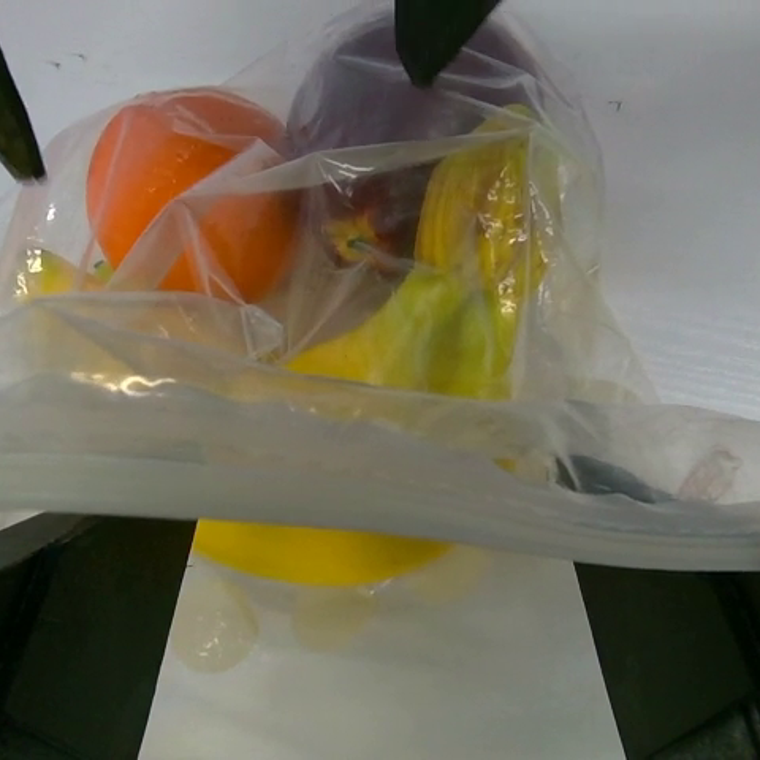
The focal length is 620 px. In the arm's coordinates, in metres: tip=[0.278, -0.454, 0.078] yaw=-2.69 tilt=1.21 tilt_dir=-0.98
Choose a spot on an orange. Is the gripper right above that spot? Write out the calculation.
Orange: at (165, 141)
Going straight down, the gripper lands at: (448, 499)
Error right in the image ≈ -0.047 m
Error up in the image ≈ 0.079 m
Image right, in the arm's axes = (cos(yaw), sin(yaw)) = (cos(-2.69), sin(-2.69)) = (-0.900, -0.436)
Image up, in the arm's axes = (-sin(yaw), cos(yaw)) = (0.436, -0.900)
Move = error right × image right + error up × image up = -0.047 × (-0.900, -0.436) + 0.079 × (0.436, -0.900) = (0.077, -0.051) m
New position = tip + move = (0.278, -0.454) + (0.077, -0.051) = (0.355, -0.505) m
Distance to move = √(0.077² + (-0.051)²) = 0.092 m
Lined up (within 0.02 m)? 0.092 ≥ 0.02, so no
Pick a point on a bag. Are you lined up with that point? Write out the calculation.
Bag: at (296, 292)
Going straight down, the gripper lands at: (448, 499)
Error right in the image ≈ -0.020 m
Error up in the image ≈ 0.043 m
Image right, in the arm's axes = (cos(yaw), sin(yaw)) = (cos(-2.69), sin(-2.69)) = (-0.900, -0.436)
Image up, in the arm's axes = (-sin(yaw), cos(yaw)) = (0.436, -0.900)
Move = error right × image right + error up × image up = -0.020 × (-0.900, -0.436) + 0.043 × (0.436, -0.900) = (0.037, -0.030) m
New position = tip + move = (0.278, -0.454) + (0.037, -0.030) = (0.315, -0.484) m
Distance to move = √(0.037² + (-0.030)²) = 0.048 m
Lined up (within 0.02 m)? 0.048 ≥ 0.02, so no
